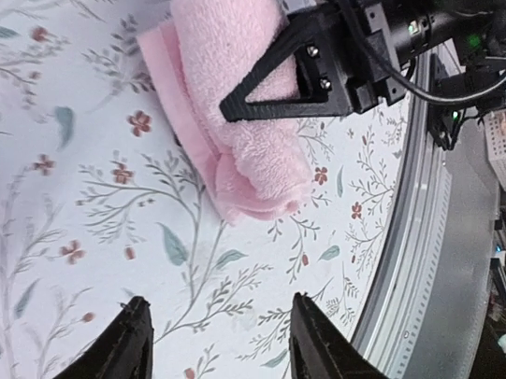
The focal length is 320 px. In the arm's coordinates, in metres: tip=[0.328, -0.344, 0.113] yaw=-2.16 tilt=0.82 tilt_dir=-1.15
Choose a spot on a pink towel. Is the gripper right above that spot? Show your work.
Pink towel: pixel (252, 164)
Going straight down, the gripper lands at: (135, 266)
Error right in the image: about 0.057 m
Error up in the image: about 0.064 m
Image right, in the arm's axes = (cos(yaw), sin(yaw)) = (cos(-2.16), sin(-2.16)) = (-0.556, -0.831)
Image up, in the arm's axes = (-sin(yaw), cos(yaw)) = (0.831, -0.556)
Move = error right * image right + error up * image up = 0.057 * (-0.556, -0.831) + 0.064 * (0.831, -0.556) = (0.021, -0.083) m
Goal = tip + move = (0.328, -0.344) + (0.021, -0.083) = (0.349, -0.427) m
Length of the move = sqrt(0.021^2 + (-0.083)^2) = 0.086 m
Lined up (within 0.02 m)? 0.086 >= 0.02, so no
